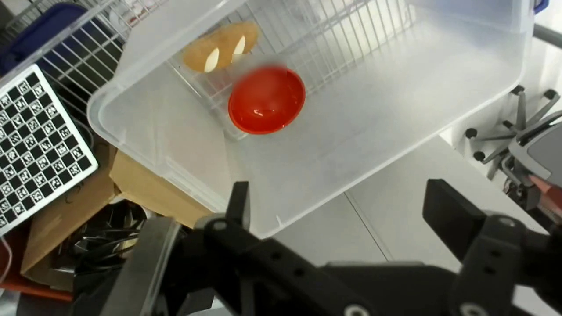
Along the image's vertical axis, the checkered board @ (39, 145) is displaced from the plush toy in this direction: down.
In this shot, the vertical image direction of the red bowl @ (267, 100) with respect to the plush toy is down.
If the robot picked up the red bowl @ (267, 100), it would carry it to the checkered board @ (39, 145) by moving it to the left in the frame.
